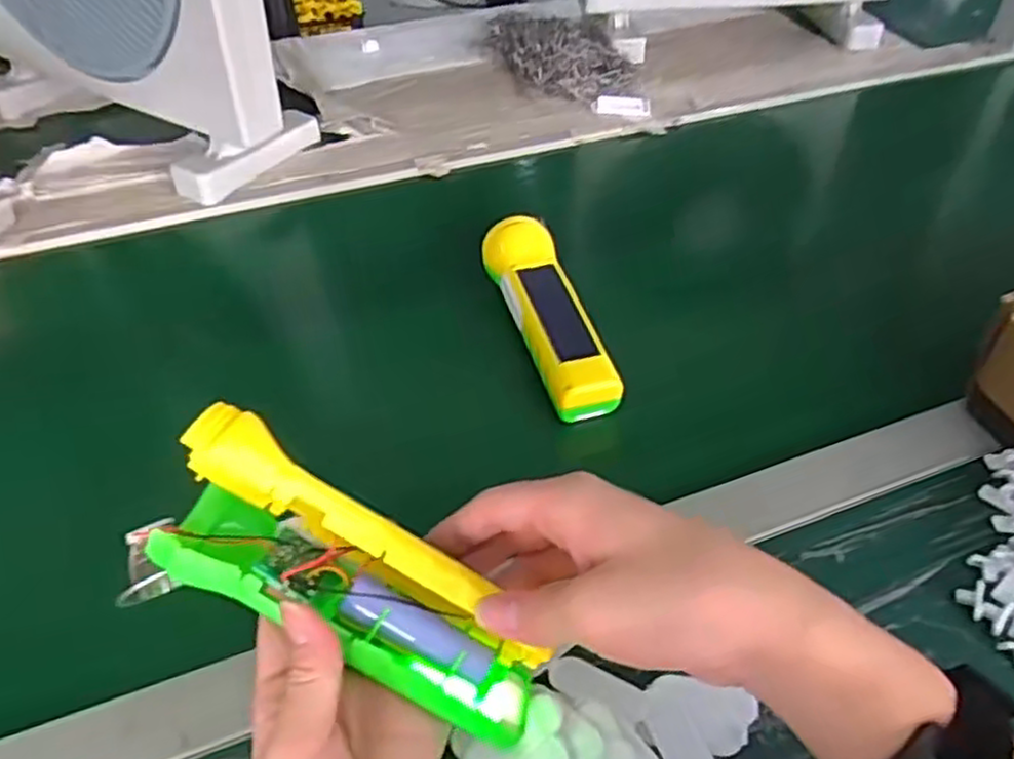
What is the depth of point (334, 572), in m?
0.27
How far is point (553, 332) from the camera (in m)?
0.50
